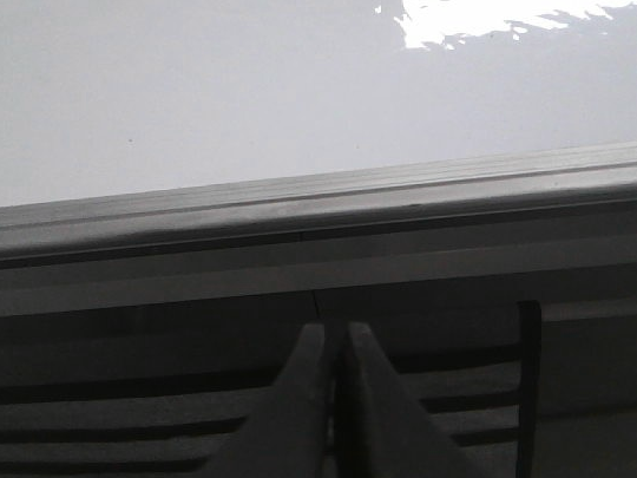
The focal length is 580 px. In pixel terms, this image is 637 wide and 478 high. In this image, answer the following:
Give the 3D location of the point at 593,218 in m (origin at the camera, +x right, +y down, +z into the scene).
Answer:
(0.110, -0.008, 0.231)

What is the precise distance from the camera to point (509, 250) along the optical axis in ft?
0.815

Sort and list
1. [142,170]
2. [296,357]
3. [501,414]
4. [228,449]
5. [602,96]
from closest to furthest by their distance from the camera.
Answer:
[228,449] → [296,357] → [602,96] → [142,170] → [501,414]

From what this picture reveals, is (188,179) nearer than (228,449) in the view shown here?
No

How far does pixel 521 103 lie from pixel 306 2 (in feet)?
0.338

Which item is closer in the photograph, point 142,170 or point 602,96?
point 602,96

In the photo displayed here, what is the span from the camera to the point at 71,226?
0.834 feet

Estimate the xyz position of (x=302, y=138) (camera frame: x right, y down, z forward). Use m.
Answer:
(-0.007, -0.043, 0.247)

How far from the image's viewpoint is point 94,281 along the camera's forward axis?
0.268 m

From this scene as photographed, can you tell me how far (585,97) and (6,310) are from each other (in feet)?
0.914

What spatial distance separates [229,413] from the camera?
0.401 m

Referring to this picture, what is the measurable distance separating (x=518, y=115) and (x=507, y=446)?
0.272 m

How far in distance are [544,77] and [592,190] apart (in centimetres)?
5.0

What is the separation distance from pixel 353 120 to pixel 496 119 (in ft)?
0.193

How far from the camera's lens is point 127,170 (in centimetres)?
25.8

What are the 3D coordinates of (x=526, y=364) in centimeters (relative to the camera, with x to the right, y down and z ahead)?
(12.7, 7.6, 35.8)

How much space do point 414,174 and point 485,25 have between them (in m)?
0.070

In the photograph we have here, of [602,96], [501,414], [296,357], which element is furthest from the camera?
[501,414]

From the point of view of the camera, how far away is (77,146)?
0.864 feet

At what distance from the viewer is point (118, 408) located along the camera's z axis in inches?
15.75

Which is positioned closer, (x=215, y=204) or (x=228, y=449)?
(x=228, y=449)

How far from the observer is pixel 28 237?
0.834ft

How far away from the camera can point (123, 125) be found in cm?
26.1
